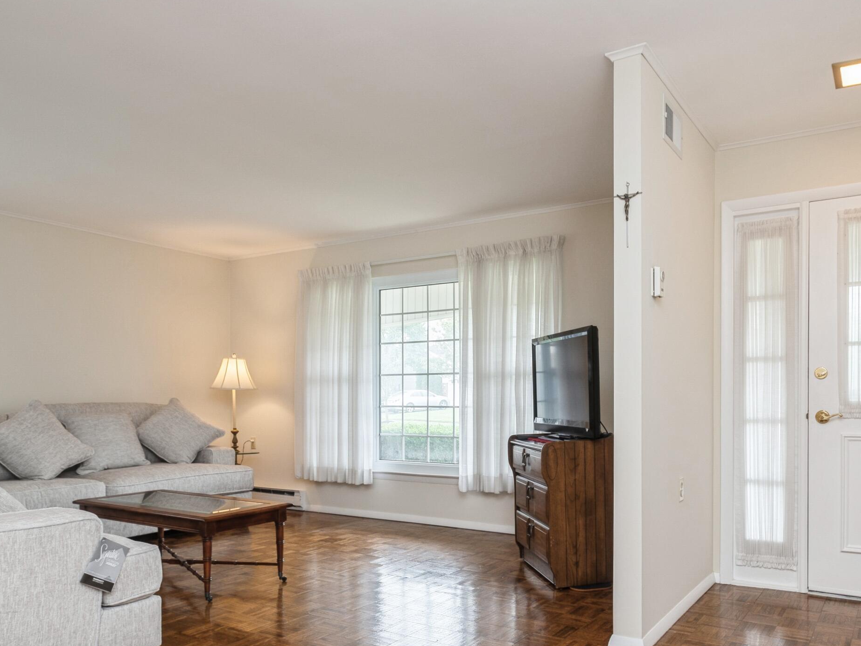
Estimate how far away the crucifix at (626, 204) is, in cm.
265.2
